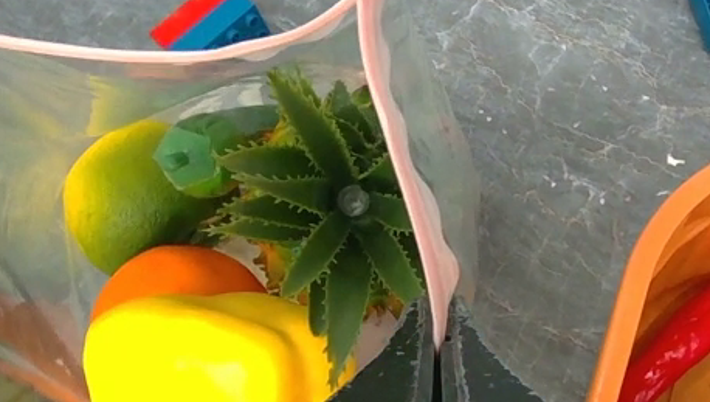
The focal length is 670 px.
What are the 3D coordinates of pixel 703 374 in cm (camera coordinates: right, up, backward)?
(18.2, -9.1, -32.6)

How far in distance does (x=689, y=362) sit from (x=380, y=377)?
26.6cm

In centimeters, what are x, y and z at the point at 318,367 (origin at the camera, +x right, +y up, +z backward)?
(-0.9, -4.5, -18.3)

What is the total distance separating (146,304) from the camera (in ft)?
0.65

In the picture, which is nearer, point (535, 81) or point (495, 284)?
point (495, 284)

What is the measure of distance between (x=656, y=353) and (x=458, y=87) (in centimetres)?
21.5

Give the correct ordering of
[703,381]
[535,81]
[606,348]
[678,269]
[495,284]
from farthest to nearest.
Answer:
[535,81], [495,284], [703,381], [678,269], [606,348]

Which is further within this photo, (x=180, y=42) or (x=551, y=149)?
(x=180, y=42)

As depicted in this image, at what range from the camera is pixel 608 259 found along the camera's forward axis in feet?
1.24

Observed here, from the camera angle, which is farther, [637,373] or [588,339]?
[588,339]

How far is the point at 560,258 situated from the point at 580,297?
2.6cm

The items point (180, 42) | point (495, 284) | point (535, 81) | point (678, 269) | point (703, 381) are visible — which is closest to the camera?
point (678, 269)

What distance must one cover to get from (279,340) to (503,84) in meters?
0.30

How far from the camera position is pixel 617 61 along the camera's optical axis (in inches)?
16.67

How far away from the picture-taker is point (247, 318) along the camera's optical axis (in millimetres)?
190

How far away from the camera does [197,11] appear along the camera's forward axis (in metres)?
0.47

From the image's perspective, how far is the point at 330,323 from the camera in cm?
18.6

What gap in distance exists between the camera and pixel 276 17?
491mm

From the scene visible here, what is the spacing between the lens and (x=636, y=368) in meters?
0.31

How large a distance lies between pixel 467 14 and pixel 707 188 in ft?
0.91

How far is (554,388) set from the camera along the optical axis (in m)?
0.36

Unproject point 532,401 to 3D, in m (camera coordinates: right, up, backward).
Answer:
(0.023, -0.026, -0.084)

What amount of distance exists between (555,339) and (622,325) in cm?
17.2
